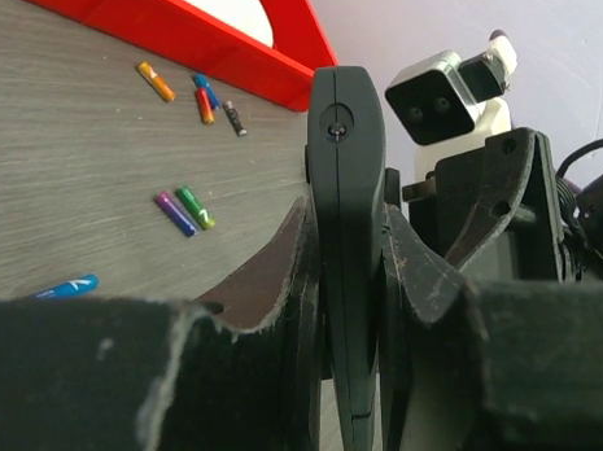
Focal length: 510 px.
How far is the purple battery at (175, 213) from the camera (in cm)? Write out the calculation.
Actual span ≈ 4.4 cm
Edges: (158, 194), (194, 235)
Span in the image = √((194 - 158)² + (235 - 194)²) = 55 px
Depth = focal length × actual span / span in the image = 510 × 4.4 / 55 = 40.8 cm
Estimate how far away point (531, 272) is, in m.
0.207
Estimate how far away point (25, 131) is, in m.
0.342
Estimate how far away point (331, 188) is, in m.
0.088
